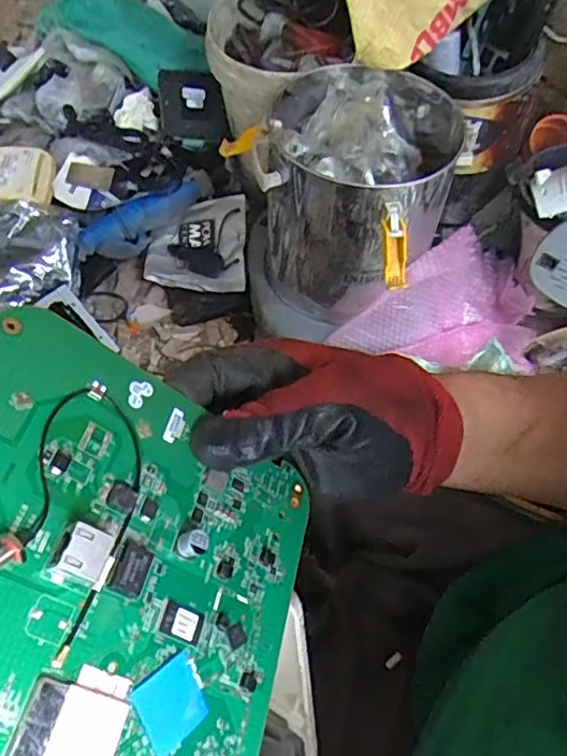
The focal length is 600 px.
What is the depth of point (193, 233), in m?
1.135
